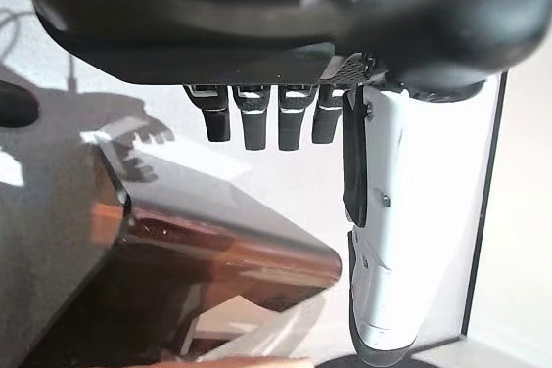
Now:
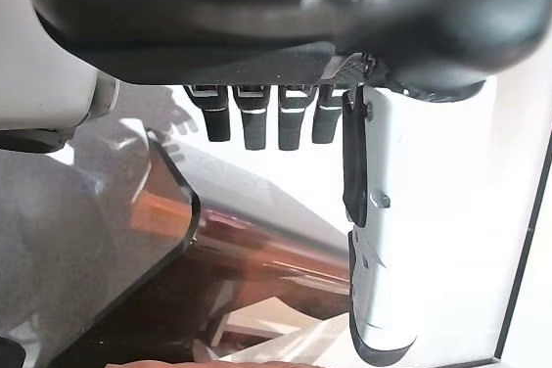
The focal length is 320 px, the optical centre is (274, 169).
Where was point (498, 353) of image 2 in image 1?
[464, 330]
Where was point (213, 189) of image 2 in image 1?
[152, 190]
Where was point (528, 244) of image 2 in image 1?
[481, 229]
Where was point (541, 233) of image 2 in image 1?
[492, 213]
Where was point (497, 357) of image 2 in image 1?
[463, 334]
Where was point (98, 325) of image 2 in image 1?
[41, 342]
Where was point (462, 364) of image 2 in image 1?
[429, 344]
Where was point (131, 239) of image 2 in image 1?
[82, 251]
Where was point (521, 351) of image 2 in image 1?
[482, 326]
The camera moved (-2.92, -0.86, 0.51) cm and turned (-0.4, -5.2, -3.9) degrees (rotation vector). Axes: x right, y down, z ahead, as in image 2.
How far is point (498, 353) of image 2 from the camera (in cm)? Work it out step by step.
In image 1: (464, 330)
Lens distortion: small
Without the rotation = (464, 330) rotated by (0.4, 5.2, 3.9) degrees = (492, 351)
Parallax in x = 492 - 498 = -6 px, too small to triangulate
Depth by eye ≈ 129.9 cm
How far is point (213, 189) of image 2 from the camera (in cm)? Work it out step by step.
In image 1: (152, 190)
Lens distortion: small
Without the rotation = (152, 190) rotated by (0.4, 5.2, 3.9) degrees = (183, 180)
Parallax in x = 183 - 213 = -30 px
Pixels from centre = 183 - 274 = -91 px
Depth = (focal length · move right - pixels from centre · move ahead) / parallax = (320 · (-2.92) - (-91) · 0.51) / (-30) = (-934.4 - (-46.41)) / (-30) = -887.99 / (-30) = 29.6 cm
